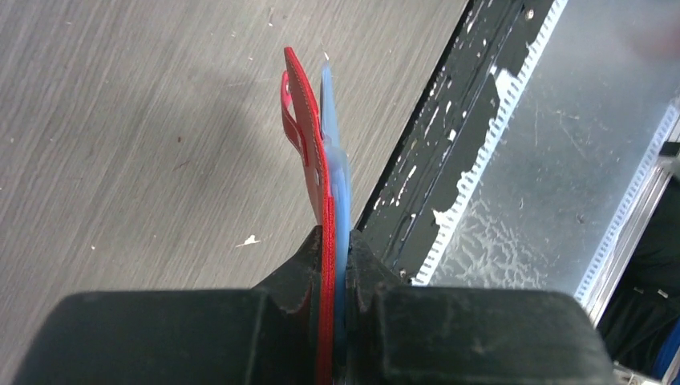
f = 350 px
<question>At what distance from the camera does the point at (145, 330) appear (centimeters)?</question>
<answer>~3.2 cm.</answer>
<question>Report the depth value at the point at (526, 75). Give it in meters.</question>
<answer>~0.441 m.</answer>
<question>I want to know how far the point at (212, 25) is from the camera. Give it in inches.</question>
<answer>~11.1 in.</answer>
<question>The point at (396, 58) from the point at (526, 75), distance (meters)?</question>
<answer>~0.199 m.</answer>
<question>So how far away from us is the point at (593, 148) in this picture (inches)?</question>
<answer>~21.1 in.</answer>
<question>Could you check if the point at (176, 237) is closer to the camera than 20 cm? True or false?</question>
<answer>False.</answer>
